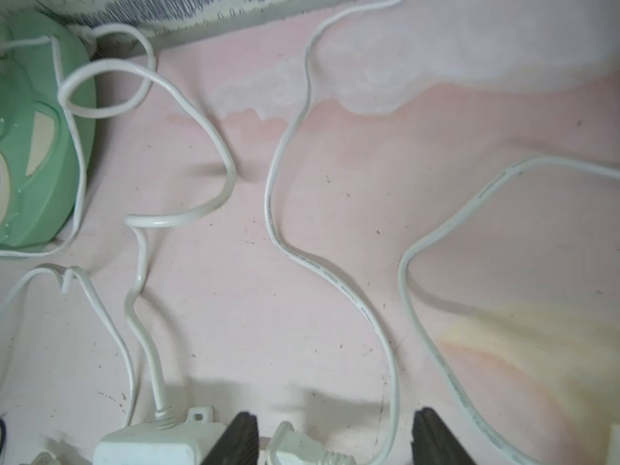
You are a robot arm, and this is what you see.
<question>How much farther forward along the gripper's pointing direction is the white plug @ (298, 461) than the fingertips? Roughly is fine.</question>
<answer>4 cm</answer>
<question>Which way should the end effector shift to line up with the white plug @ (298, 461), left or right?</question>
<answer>Left</answer>
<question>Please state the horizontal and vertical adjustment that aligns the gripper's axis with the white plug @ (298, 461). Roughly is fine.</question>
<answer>Left 2 cm; down 7 cm</answer>
